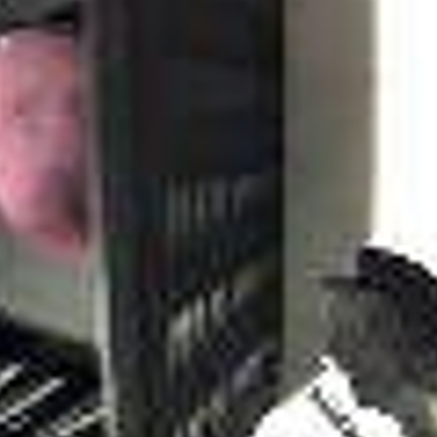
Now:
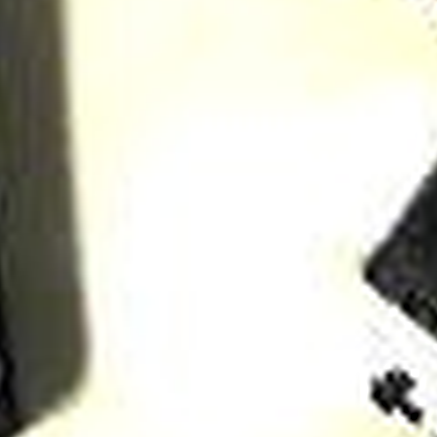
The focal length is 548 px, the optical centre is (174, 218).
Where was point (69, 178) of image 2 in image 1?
[367, 170]
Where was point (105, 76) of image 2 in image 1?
[409, 85]
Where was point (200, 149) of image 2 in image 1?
out of view
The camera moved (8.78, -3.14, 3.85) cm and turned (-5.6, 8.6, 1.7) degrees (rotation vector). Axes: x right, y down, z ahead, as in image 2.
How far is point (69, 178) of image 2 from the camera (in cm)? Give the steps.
Same point in image 1: (367, 170)
Lens distortion: too large to triangulate
Depth ≈ 20.2 cm
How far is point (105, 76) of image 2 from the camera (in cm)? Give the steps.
Same point in image 1: (409, 85)
Lens distortion: too large to triangulate
Depth ≈ 18.5 cm
